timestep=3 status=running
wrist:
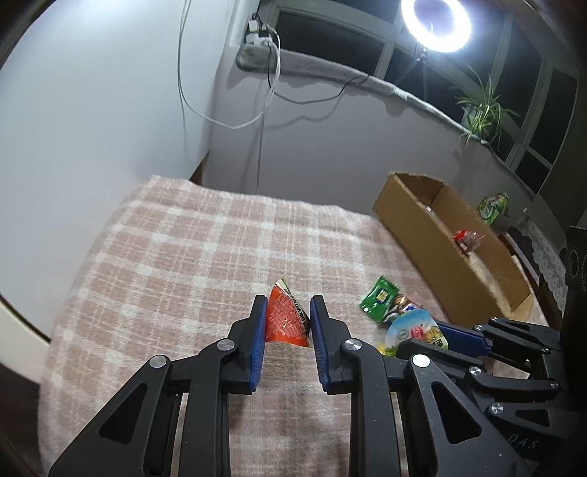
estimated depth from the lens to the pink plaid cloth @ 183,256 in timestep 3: 180 mm
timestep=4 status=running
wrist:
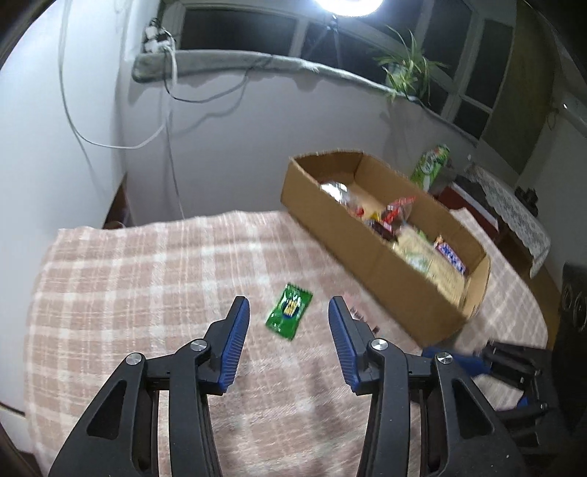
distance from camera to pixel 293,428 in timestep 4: 118 mm
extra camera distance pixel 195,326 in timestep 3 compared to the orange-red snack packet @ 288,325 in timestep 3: 37 mm
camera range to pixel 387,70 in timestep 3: 519 mm
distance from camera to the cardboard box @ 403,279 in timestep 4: 177 mm
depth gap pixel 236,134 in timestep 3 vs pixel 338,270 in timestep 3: 372 mm
